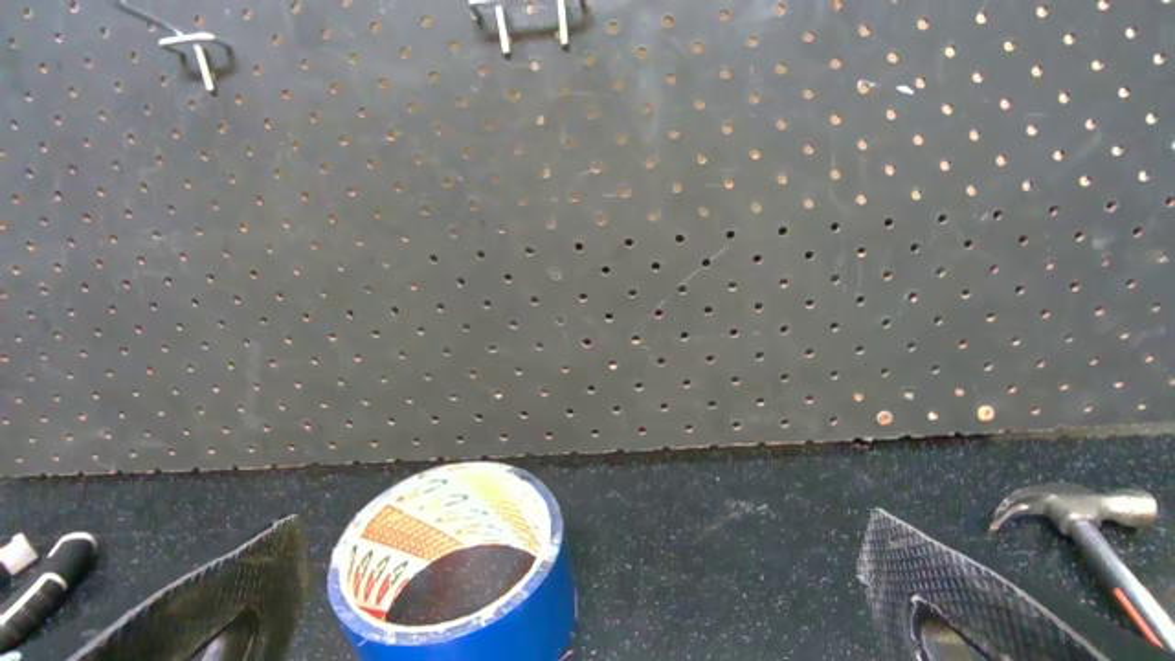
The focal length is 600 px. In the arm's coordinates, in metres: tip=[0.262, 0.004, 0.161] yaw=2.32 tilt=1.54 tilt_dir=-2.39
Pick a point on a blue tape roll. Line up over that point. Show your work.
Blue tape roll: at (450, 562)
Going straight down, the gripper lands: below the picture
Error right in the picture: about -0.082 m
Error up in the picture: about 0.122 m
Picture right, in the arm's axes = (cos(yaw), sin(yaw)) = (cos(2.32), sin(2.32)) = (-0.681, 0.732)
Picture up, in the arm's axes = (-sin(yaw), cos(yaw)) = (-0.732, -0.681)
Move = error right * picture right + error up * picture up = -0.082 * (-0.681, 0.732) + 0.122 * (-0.732, -0.681) = (-0.033, -0.143) m
Target = tip + move = (0.262, 0.004) + (-0.033, -0.143) = (0.229, -0.139) m
Distance to move = sqrt((-0.033)^2 + (-0.143)^2) = 0.147 m
Lined up before moving (within 0.02 m)? 0.147 >= 0.02, so no
